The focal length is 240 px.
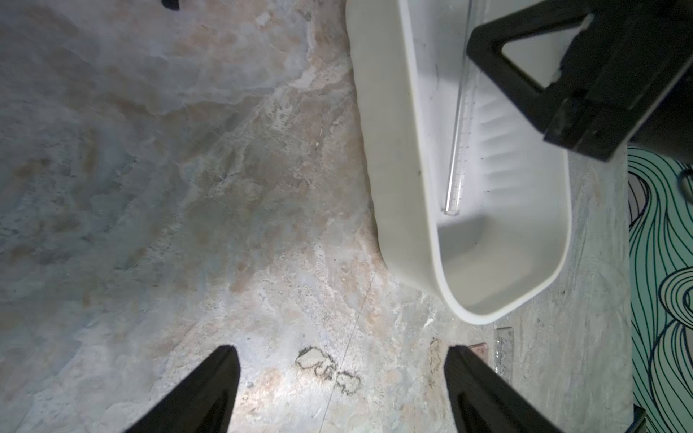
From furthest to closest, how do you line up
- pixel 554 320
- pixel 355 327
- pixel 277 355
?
pixel 554 320 → pixel 355 327 → pixel 277 355

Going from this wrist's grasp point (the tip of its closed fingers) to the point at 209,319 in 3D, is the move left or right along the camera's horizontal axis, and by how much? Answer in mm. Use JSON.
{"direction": "left", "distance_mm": 74}

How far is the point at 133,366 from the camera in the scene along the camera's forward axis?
0.120 m

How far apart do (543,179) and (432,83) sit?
122 mm

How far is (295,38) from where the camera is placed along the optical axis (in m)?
0.161

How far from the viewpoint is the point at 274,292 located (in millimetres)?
153

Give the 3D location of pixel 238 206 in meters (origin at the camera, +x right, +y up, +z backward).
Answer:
(-0.061, 0.008, -0.144)

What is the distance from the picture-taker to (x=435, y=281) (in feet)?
0.424

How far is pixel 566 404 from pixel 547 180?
33.7 cm

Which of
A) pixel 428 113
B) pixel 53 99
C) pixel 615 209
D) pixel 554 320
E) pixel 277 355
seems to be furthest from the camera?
pixel 615 209

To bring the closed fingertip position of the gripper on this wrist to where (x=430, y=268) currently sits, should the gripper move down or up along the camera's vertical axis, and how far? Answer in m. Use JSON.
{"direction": "up", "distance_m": 0.026}

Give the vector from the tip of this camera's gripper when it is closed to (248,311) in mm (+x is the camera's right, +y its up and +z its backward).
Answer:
(-56, -1, -51)

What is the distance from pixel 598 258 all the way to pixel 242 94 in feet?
1.833

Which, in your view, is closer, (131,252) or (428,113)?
(131,252)

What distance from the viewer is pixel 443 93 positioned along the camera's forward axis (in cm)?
22.3

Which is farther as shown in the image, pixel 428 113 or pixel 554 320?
pixel 554 320

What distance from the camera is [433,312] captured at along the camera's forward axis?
0.218 metres

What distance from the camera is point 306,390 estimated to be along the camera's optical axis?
162mm

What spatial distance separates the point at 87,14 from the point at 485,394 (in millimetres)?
218

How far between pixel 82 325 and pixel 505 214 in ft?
1.020

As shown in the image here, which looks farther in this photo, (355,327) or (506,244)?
(506,244)

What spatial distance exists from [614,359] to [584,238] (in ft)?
0.775

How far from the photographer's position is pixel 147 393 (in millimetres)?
123

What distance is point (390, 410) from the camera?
0.637 ft

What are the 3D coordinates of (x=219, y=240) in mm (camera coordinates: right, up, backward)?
(-70, -11, -139)

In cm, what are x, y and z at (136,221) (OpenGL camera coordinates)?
(-10.3, 0.0, -12.2)

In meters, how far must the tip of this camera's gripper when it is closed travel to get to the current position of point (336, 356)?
0.087
